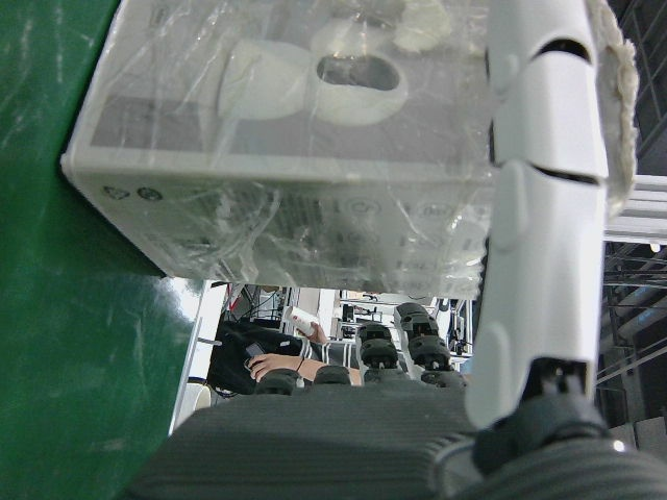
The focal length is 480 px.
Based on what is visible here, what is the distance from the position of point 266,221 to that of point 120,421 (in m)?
0.107

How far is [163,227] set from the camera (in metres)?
0.164

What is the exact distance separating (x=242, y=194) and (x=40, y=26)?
0.230 ft

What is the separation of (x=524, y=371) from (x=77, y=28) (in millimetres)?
155

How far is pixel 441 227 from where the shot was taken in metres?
0.146

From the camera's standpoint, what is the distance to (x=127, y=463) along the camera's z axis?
0.656 feet

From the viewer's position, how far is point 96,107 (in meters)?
0.141

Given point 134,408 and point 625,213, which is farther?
point 625,213

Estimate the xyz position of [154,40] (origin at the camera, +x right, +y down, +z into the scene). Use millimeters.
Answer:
(-56, -66, 150)

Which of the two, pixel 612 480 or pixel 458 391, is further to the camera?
pixel 458 391

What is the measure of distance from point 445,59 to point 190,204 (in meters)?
0.087

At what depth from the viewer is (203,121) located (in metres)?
0.136

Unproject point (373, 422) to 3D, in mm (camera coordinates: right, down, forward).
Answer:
(7, 31, 90)

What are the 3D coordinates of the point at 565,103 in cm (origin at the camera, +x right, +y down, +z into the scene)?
(3.9, -2.5, 8.1)

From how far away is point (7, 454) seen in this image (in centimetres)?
13.1

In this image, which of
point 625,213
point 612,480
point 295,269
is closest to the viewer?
point 612,480

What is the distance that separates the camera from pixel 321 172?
0.416 ft

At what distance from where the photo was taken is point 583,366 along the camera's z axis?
7.3 cm

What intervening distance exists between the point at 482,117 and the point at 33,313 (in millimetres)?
137

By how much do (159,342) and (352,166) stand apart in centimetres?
14.5

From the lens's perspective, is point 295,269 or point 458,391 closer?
point 458,391

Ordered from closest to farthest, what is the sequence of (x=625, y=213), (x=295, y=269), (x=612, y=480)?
(x=612, y=480)
(x=295, y=269)
(x=625, y=213)

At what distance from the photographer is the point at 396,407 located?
0.095 metres
